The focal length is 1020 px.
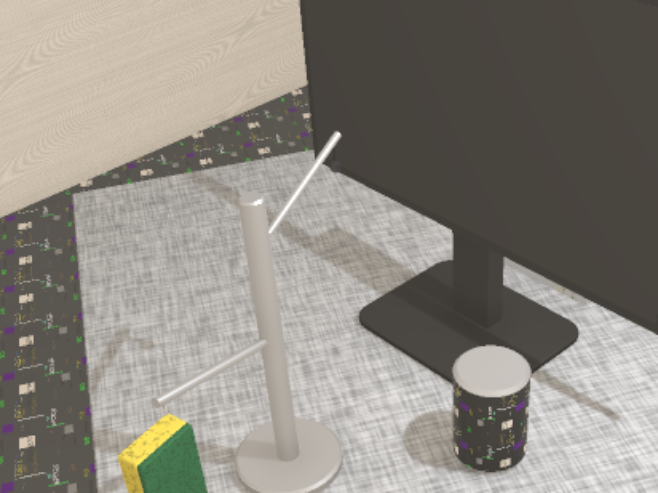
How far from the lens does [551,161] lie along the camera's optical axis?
969 mm

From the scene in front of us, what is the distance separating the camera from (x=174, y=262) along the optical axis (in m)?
1.35

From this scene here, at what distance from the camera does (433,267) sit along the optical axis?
128.1 centimetres

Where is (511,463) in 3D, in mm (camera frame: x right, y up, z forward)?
(181, -214, 991)

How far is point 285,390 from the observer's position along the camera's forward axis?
37.91 inches

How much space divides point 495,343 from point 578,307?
130 mm

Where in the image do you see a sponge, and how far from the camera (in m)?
(163, 477), 0.822 m

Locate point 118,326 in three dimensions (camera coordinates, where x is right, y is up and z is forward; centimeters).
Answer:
(-25.7, -9.8, 124.7)

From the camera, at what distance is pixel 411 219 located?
1.40 metres

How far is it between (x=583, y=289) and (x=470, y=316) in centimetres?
20.4

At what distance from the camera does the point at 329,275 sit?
130.2cm

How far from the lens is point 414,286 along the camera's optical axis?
4.104 feet

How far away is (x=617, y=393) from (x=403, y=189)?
0.33m

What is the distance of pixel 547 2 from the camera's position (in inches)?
35.31
